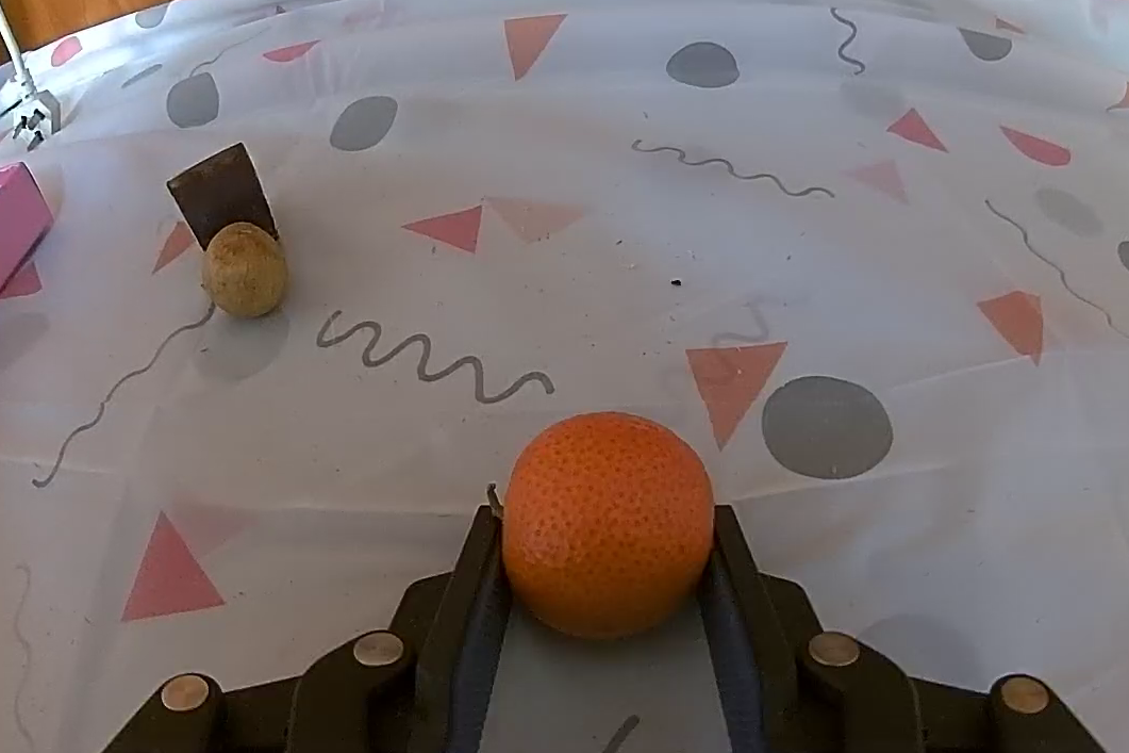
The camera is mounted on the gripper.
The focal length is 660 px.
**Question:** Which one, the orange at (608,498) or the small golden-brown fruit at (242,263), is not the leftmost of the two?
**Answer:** the orange

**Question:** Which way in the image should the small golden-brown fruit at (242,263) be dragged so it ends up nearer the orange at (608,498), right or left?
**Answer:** right

